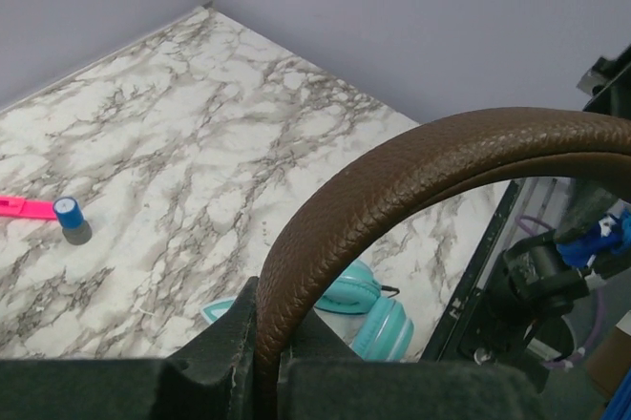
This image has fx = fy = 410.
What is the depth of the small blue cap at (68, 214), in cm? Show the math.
Actual size ≈ 3.8 cm
Endpoints: (62, 197), (74, 227)
Size in the image = √((74 - 62)² + (227 - 197)²) = 32 px
Distance = focal length · actual size / size in the image = 410 · 3.8 / 32 = 48.7 cm
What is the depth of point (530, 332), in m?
0.550
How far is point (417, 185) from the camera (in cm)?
7.7
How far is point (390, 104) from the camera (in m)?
0.827
